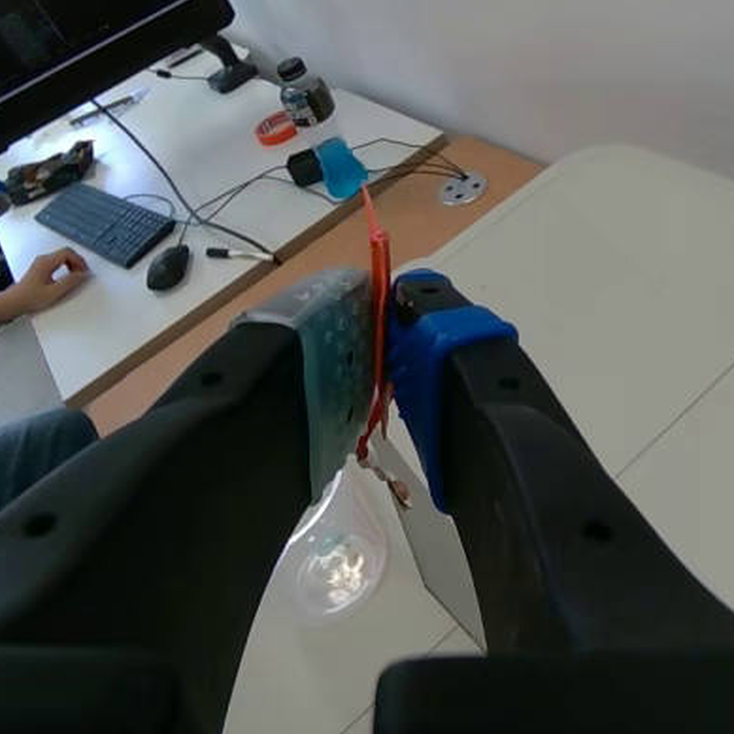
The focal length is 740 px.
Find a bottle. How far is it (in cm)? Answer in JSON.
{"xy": [306, 97], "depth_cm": 105.3}
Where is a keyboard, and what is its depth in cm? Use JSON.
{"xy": [117, 229], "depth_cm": 130.1}
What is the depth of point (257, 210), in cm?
121.6
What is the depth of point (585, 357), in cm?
51.5
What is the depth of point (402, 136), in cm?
124.7
